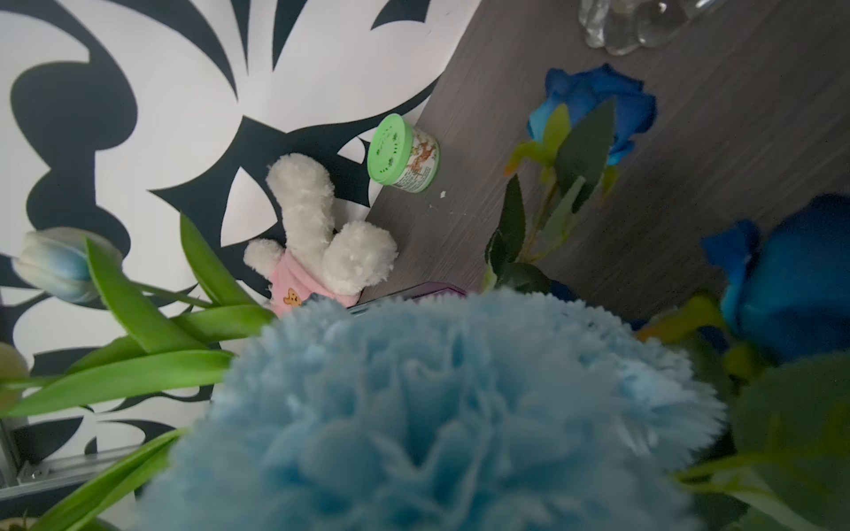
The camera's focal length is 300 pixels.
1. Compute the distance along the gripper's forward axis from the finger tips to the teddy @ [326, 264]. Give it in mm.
253 millimetres.
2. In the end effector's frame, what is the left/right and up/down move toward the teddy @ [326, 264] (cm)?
Left by 10.1 centimetres, down by 6.6 centimetres.
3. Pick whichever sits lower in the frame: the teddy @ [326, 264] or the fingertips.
The fingertips.
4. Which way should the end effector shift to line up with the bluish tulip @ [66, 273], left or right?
Left.
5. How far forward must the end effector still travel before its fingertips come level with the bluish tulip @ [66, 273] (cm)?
7.9 centimetres.
